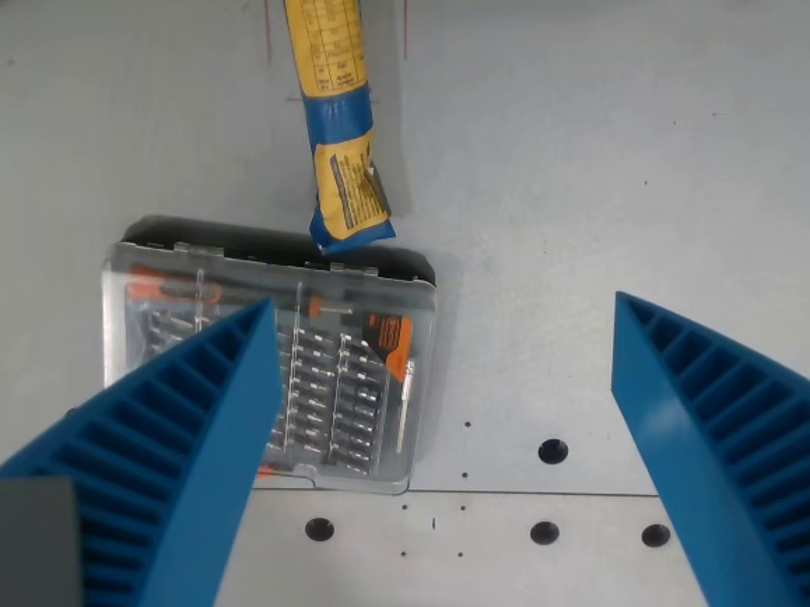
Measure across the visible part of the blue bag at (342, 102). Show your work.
Real size ≈ 3.1 cm
Edge pixels: (303, 108), (370, 99)
Apparent size = √((370 - 303)² + (108 - 99)²) = 68 px
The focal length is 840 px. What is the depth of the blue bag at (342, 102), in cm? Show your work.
Distance from the camera = focal length × real size / apparent size = 840 × 3.1 / 68 = 38.3 cm
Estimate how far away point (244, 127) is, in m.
0.42
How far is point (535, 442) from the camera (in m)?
0.51
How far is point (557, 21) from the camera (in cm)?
40.5
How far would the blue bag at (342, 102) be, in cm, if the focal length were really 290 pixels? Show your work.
Distance from the camera = focal length × real size / apparent size = 290 × 3.1 / 68 = 13.2 cm
